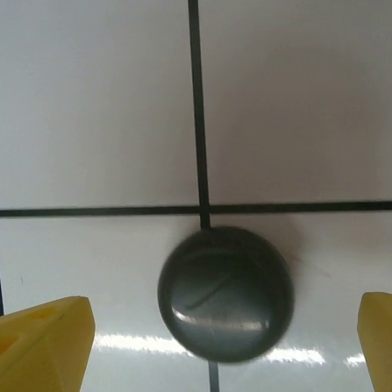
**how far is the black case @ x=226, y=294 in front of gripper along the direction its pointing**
2.3 cm.

